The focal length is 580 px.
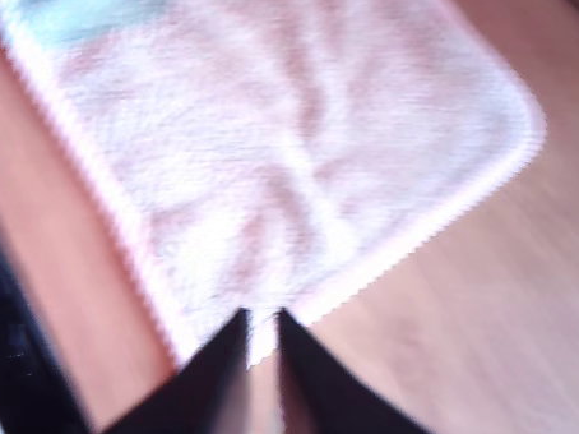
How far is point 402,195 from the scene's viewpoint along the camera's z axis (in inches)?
12.79

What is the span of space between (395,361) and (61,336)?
0.157 meters

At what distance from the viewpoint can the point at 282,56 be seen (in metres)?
0.312

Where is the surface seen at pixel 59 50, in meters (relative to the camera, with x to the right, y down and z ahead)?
(-0.113, -0.082, 0.278)

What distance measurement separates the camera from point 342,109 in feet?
1.032

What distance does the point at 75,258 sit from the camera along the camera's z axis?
25.0cm

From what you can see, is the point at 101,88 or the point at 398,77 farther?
the point at 398,77

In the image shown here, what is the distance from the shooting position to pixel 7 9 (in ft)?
0.905

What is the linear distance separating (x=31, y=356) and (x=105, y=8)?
176 mm

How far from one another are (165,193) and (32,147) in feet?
0.211

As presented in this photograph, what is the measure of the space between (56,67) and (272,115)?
109 mm

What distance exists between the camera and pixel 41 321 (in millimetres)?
238

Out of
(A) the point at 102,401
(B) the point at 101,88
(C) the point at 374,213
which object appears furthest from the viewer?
(C) the point at 374,213

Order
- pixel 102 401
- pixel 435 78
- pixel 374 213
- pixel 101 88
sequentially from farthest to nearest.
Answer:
pixel 435 78 > pixel 374 213 > pixel 101 88 > pixel 102 401

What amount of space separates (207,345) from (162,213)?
0.161 metres

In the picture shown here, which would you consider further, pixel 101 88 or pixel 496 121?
pixel 496 121

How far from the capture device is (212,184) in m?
0.273

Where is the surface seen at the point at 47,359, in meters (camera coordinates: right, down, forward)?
(-0.101, 0.059, 0.237)

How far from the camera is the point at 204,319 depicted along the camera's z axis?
262mm

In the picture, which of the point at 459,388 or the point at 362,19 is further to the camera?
the point at 362,19

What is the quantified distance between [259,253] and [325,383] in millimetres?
188

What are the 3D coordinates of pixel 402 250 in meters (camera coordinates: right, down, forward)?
(0.060, 0.018, 0.313)

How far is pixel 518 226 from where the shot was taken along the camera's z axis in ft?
1.138
